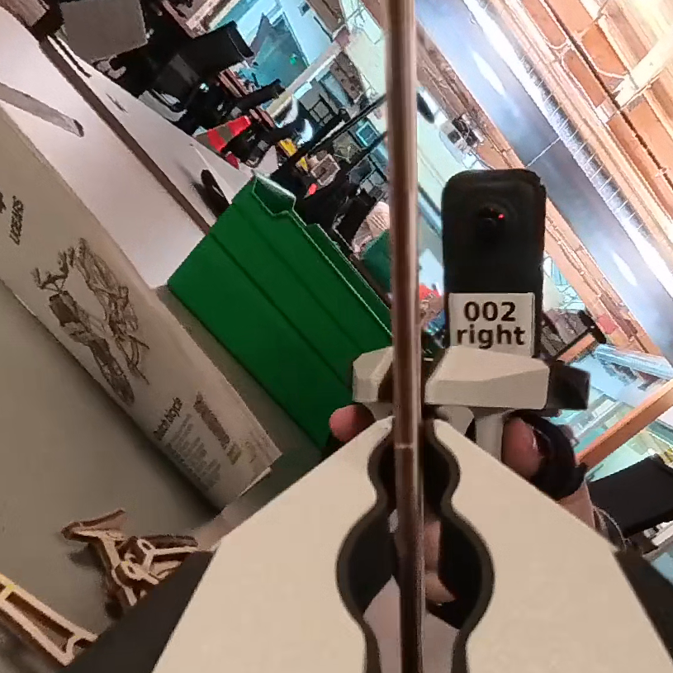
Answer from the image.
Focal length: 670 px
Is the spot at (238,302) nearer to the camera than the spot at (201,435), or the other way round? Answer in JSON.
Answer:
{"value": "spot at (201,435)"}
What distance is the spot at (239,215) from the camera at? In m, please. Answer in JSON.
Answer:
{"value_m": 0.506}
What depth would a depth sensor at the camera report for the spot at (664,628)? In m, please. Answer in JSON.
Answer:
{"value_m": 0.072}
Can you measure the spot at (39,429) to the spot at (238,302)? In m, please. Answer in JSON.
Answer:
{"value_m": 0.267}
